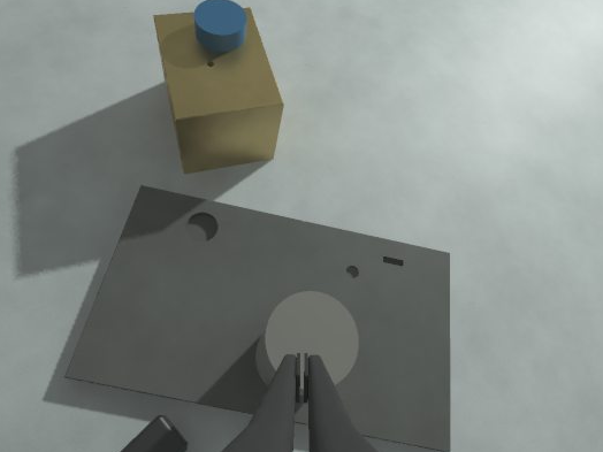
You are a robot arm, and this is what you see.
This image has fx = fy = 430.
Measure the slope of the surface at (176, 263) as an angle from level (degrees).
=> 0
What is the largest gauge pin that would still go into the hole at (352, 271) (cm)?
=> 0.8
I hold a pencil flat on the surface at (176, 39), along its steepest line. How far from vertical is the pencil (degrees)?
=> 90
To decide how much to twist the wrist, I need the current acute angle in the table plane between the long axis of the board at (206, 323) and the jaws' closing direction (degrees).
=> 8
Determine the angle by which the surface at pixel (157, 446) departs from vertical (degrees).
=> 90
